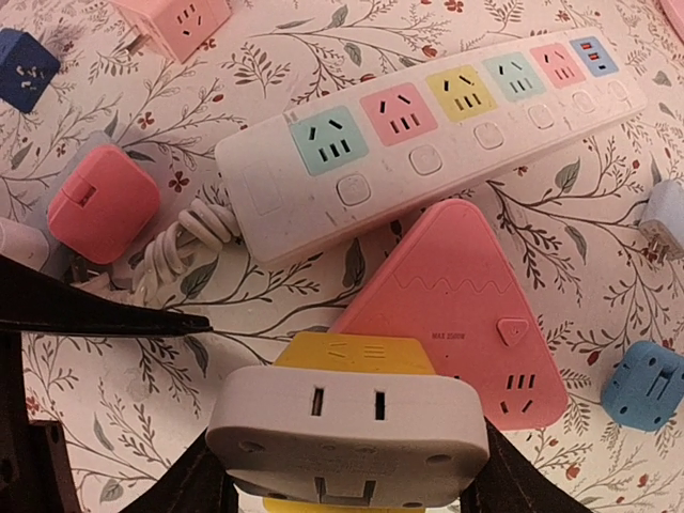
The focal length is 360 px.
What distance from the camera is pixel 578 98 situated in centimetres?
18.9

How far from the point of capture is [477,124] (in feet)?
0.61

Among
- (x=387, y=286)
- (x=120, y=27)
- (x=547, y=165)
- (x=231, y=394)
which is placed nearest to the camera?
(x=231, y=394)

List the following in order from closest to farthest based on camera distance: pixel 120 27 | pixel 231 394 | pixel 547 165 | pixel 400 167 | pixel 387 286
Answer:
pixel 231 394, pixel 387 286, pixel 400 167, pixel 547 165, pixel 120 27

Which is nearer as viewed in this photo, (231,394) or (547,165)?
(231,394)

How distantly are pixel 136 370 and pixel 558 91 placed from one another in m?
0.32

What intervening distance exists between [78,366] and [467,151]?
0.938 feet

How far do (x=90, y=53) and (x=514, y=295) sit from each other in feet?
1.25

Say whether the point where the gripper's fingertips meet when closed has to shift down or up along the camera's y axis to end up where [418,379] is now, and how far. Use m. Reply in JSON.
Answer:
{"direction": "up", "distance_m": 0.025}

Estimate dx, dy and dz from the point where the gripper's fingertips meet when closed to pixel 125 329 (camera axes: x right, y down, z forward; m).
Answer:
(-0.069, -0.029, 0.004)

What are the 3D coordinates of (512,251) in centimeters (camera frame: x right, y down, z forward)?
(10.2, -0.1, 20.5)

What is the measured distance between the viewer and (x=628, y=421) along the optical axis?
0.17 meters

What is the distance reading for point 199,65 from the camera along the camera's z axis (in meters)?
0.23

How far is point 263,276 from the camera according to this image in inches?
8.13

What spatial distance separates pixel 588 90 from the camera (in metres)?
0.19

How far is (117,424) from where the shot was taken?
0.634 feet

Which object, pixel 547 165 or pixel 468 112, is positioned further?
pixel 547 165

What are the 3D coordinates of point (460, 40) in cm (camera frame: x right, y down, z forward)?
(8.6, -15.9, 23.0)

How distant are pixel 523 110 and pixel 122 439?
331mm

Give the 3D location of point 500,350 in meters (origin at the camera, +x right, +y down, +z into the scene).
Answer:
(0.075, 0.046, 0.159)

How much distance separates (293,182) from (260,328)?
85 millimetres

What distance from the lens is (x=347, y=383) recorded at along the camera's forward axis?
0.245ft

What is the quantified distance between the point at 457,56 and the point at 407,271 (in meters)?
0.14

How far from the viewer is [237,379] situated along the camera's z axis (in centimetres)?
7.4

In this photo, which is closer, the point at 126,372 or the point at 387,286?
the point at 387,286

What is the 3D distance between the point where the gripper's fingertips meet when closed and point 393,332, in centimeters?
7.1

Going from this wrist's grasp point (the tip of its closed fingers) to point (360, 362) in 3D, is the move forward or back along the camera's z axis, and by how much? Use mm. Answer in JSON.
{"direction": "forward", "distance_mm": 29}
